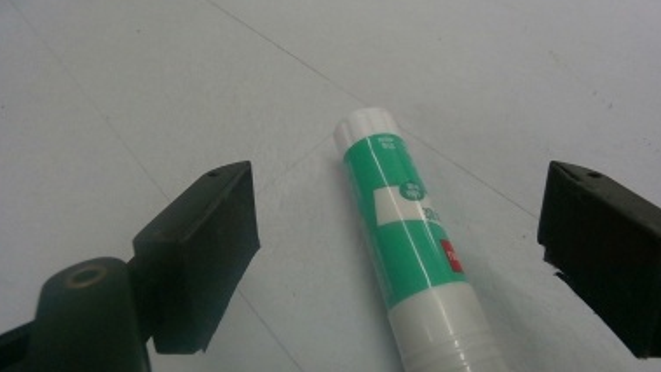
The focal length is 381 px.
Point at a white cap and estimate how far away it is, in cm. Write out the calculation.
Location: (369, 128)
Edge pixels: (333, 137), (393, 117)
Size in pixels = √((393 - 333)² + (137 - 117)²) = 63 px
Real size ≈ 2.4 cm
Depth = focal length × real size / size in pixels = 381 × 2.4 / 63 = 14.5 cm
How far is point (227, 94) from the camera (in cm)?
19.1
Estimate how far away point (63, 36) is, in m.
0.234
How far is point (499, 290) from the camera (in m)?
0.128
